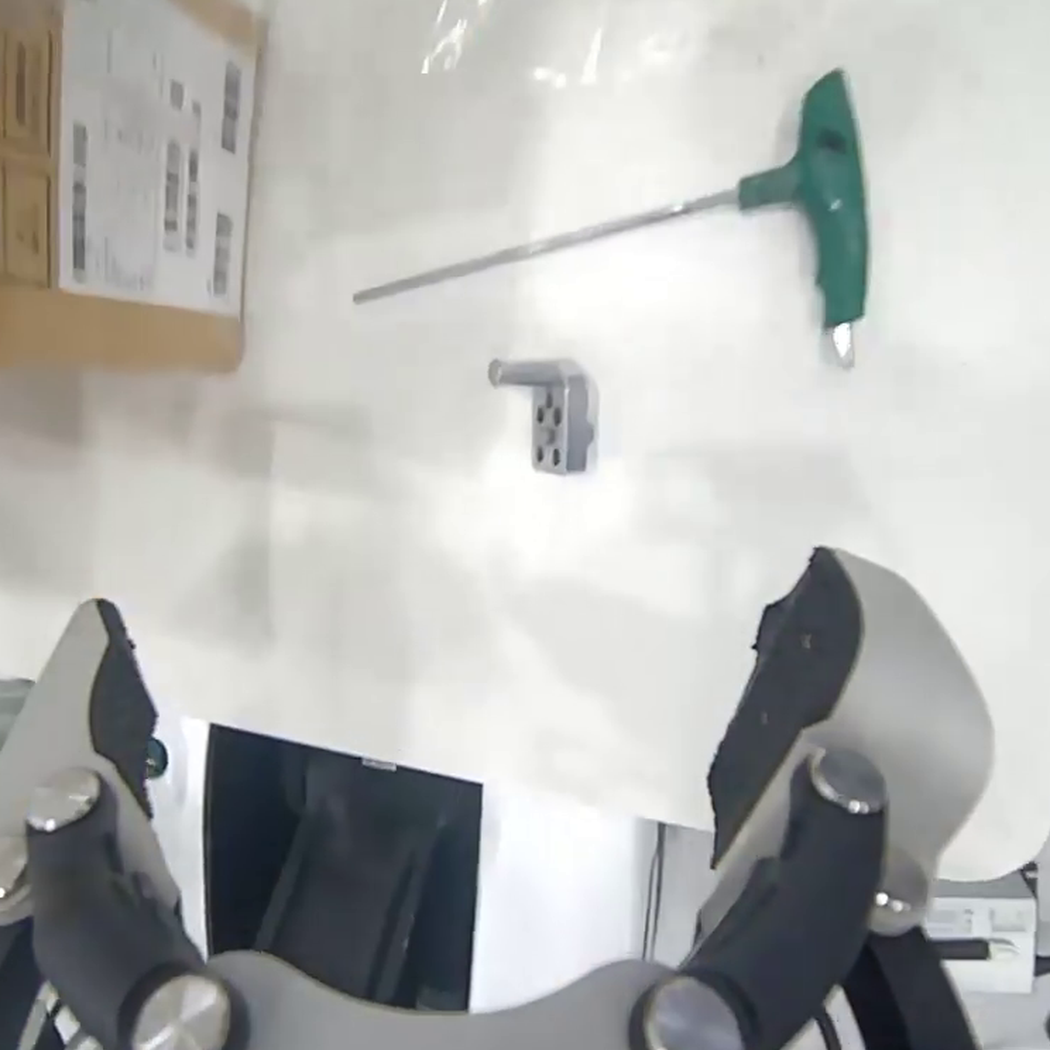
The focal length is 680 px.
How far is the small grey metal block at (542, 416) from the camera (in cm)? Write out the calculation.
Actual size ≈ 4.2 cm
Edge pixels: (542, 360), (542, 472)
Size in pixels = 472 - 360 = 112 px
Depth = focal length × actual size / size in pixels = 680 × 4.2 / 112 = 25.5 cm
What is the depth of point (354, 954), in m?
0.69
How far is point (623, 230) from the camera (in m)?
0.24
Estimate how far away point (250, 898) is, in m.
0.74
